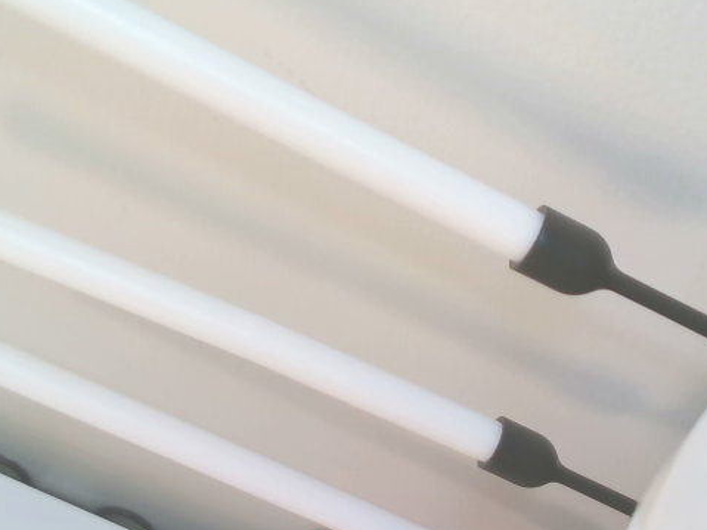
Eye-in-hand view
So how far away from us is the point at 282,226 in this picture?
46 centimeters
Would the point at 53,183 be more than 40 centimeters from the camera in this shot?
yes
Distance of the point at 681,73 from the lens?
36 centimeters
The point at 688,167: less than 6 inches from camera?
no
